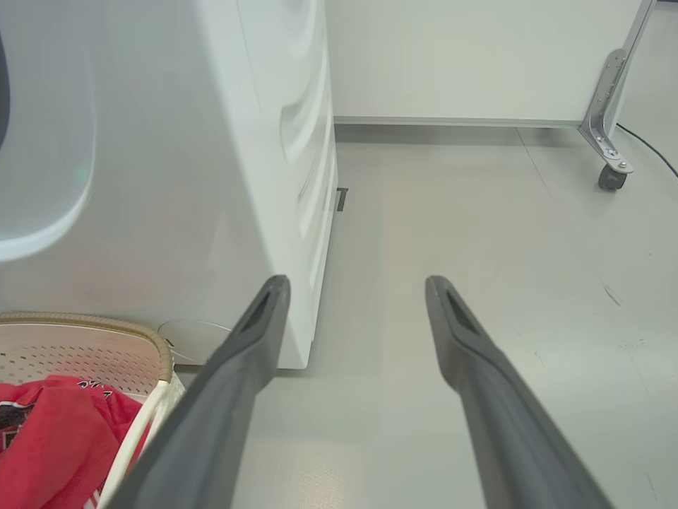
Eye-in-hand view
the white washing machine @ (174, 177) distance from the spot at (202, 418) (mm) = 218
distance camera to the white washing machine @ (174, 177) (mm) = 243
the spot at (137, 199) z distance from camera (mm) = 258
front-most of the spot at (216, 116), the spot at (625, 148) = spot at (216, 116)
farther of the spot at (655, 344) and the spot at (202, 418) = spot at (655, 344)
